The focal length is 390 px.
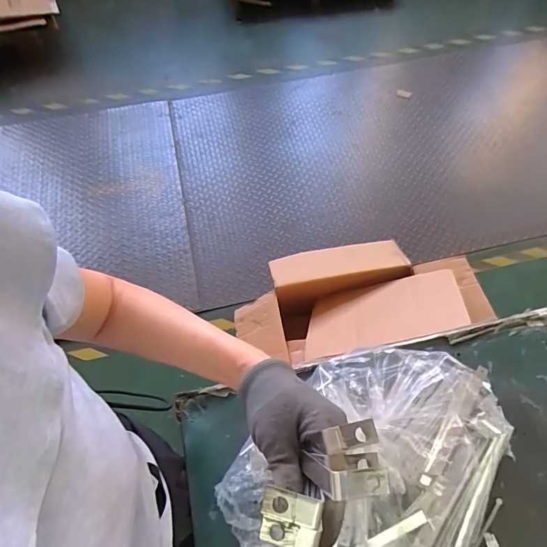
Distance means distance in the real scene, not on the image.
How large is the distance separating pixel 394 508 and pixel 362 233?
4.504 feet

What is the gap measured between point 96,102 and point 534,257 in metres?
2.431

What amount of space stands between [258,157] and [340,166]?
41.1 centimetres

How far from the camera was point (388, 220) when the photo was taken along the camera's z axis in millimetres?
1843

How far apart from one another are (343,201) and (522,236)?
2.700 ft

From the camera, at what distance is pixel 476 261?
173.3 centimetres

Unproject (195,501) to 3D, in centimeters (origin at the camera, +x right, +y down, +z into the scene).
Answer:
(-11.5, 33.4, 57.9)

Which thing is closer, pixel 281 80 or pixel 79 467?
pixel 79 467

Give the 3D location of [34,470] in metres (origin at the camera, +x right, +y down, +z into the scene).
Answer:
(-0.136, 0.112, 0.224)

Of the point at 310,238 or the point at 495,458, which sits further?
the point at 310,238

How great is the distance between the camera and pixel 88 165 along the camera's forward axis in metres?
1.994

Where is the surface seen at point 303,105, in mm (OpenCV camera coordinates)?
(171, -945, 2225)

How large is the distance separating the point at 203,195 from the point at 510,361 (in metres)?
1.493

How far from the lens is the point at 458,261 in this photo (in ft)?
4.135

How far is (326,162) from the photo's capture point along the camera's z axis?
1.960m

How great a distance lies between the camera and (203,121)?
209.2 centimetres

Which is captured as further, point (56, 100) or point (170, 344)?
point (56, 100)

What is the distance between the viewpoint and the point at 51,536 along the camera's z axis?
22.5cm

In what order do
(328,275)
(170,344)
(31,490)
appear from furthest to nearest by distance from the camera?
1. (328,275)
2. (170,344)
3. (31,490)

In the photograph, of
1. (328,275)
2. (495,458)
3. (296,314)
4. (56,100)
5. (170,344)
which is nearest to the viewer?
(170,344)

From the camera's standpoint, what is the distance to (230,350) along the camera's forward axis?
351mm

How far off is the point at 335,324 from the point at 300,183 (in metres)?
0.827

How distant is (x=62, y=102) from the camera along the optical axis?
7.394 ft
